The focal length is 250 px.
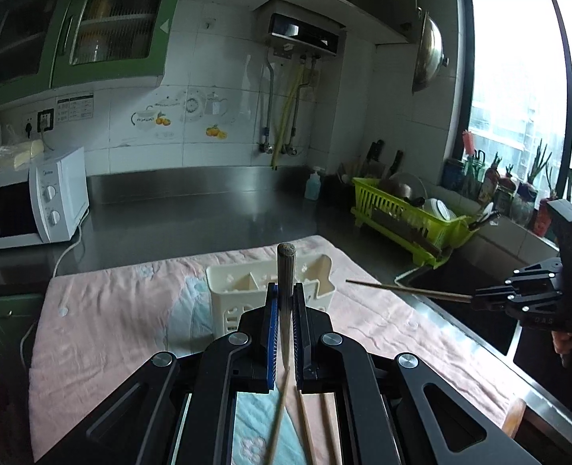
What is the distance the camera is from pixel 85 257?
0.50m

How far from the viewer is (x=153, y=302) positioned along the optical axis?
1.380 ft

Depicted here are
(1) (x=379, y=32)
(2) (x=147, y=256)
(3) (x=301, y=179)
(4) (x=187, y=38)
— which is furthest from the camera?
(3) (x=301, y=179)

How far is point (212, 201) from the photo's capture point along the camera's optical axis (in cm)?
97.7

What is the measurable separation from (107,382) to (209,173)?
93.7cm

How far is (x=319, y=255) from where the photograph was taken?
401 millimetres

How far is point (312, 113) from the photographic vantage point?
1.16m

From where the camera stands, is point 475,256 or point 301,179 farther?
point 301,179

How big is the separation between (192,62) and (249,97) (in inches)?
12.34

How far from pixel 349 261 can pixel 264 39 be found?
935mm

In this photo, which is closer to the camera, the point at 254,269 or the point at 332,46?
the point at 254,269

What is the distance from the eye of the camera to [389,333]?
43.3cm

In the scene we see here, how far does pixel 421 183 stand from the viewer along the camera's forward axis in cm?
88.8

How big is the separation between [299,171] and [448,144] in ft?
2.53

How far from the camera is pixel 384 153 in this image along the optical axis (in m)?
1.12

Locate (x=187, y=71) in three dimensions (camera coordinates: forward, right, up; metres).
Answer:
(0.793, -0.405, 0.656)

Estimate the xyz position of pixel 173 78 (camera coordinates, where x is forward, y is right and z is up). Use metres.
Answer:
(0.777, -0.459, 0.622)

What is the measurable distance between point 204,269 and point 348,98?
3.402 ft

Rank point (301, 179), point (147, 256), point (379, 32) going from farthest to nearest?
1. point (301, 179)
2. point (379, 32)
3. point (147, 256)

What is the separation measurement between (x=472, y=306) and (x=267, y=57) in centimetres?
117.0

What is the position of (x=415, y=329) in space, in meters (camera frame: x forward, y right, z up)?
(0.445, 0.276, -0.208)

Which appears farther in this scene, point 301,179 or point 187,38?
point 301,179

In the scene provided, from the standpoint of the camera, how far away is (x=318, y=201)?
1176 millimetres
